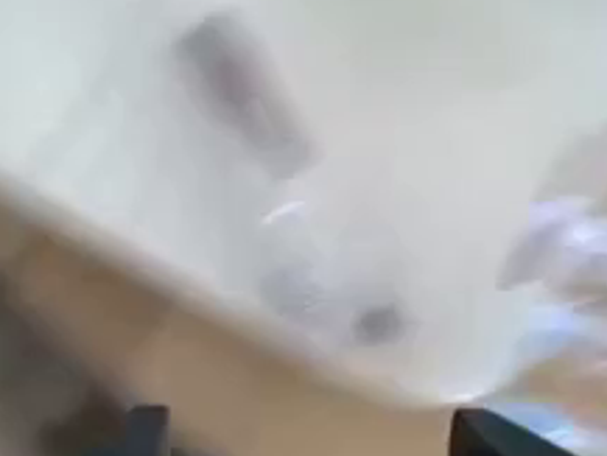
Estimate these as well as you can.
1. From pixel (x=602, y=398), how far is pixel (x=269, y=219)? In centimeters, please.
12.9 cm
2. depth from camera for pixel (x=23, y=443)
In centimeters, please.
27.1 cm
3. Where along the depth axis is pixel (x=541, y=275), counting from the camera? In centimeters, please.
31.7 cm
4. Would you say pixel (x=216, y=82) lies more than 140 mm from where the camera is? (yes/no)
Yes
